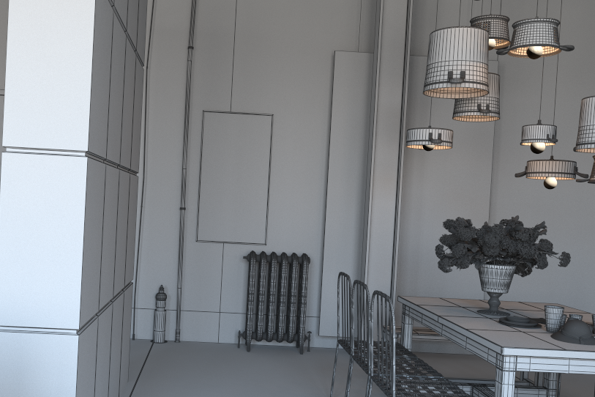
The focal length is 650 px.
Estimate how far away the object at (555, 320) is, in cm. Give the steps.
Edges: (551, 304), (551, 333)
True span ≈ 16.2 cm
Apparent span = 333 − 304 = 29 px
Depth = focal length × true span / apparent span = 650 × 16.2 / 29 = 363.1 cm
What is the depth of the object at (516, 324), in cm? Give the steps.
Edges: (498, 321), (540, 325)
True span ≈ 25.1 cm
Apparent span = √((540 − 498)² + (325 − 321)²) = 42 px
Depth = focal length × true span / apparent span = 650 × 25.1 / 42 = 388.5 cm
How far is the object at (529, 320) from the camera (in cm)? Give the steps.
Edges: (509, 318), (544, 323)
True span ≈ 22.3 cm
Apparent span = √((544 − 509)² + (323 − 318)²) = 35 px
Depth = focal length × true span / apparent span = 650 × 22.3 / 35 = 414.1 cm
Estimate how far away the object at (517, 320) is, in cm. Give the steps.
Edges: (504, 318), (531, 321)
True span ≈ 15.8 cm
Apparent span = √((531 − 504)² + (321 − 318)²) = 27 px
Depth = focal length × true span / apparent span = 650 × 15.8 / 27 = 380.4 cm
